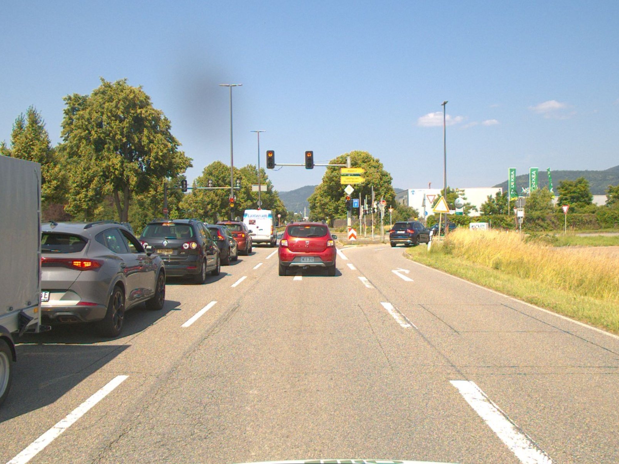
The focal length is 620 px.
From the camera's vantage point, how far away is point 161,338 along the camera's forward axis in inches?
332

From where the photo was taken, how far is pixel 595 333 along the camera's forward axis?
28.8 ft

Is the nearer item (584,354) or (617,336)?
(584,354)

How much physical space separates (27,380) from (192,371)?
1606 millimetres

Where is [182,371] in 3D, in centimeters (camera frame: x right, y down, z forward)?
(-135, 141, 666)

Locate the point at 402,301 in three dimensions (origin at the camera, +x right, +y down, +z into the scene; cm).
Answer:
(184, 132, 1237)

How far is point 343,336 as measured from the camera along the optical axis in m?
8.52

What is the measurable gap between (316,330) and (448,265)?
13.4 meters

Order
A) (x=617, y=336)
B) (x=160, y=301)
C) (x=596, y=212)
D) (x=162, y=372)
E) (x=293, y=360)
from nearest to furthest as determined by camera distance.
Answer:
(x=162, y=372), (x=293, y=360), (x=617, y=336), (x=160, y=301), (x=596, y=212)

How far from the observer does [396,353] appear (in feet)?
24.5

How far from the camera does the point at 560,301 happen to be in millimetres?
11770

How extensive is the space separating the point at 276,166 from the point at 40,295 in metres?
44.9

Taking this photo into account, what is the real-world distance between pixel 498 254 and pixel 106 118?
52476mm

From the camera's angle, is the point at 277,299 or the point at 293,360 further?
the point at 277,299

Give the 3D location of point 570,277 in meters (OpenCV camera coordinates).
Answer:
(6.85, 1.14, 16.29)

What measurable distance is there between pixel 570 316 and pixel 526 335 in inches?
88.2

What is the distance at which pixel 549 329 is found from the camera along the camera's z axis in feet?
30.2

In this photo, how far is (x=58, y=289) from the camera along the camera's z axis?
7.76m

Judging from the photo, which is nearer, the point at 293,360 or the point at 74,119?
the point at 293,360

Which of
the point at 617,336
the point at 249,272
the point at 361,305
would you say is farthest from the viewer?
the point at 249,272

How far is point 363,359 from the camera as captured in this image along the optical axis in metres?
7.18

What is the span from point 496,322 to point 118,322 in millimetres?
5629

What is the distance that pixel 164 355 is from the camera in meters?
7.30
